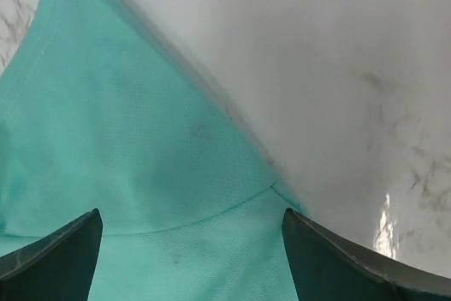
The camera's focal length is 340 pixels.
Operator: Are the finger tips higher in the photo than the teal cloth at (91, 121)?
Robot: No.
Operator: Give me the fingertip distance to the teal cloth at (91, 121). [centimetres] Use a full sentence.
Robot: Measured from the fingertips, the teal cloth at (91, 121) is 7.5 centimeters away.
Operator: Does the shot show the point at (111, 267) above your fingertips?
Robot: No.
